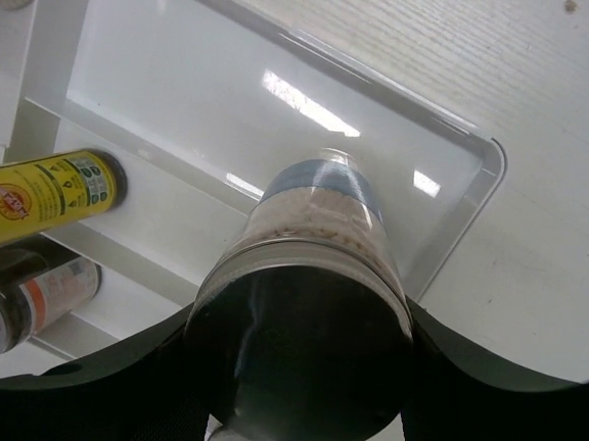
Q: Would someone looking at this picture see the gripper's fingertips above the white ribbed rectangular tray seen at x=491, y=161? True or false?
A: false
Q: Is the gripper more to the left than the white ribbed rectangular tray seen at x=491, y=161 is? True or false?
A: true
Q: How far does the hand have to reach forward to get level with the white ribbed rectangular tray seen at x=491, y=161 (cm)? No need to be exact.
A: 11
